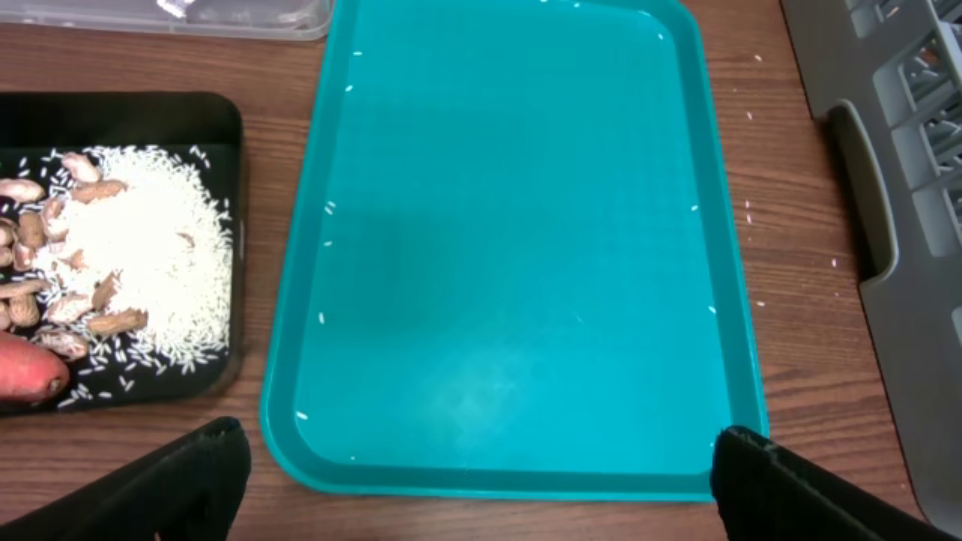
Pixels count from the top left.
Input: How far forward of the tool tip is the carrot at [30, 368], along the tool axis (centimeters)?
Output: Around 12.8 cm forward.
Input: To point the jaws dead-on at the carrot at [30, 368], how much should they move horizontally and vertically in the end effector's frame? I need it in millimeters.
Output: Move the gripper 229 mm to the left and 80 mm down.
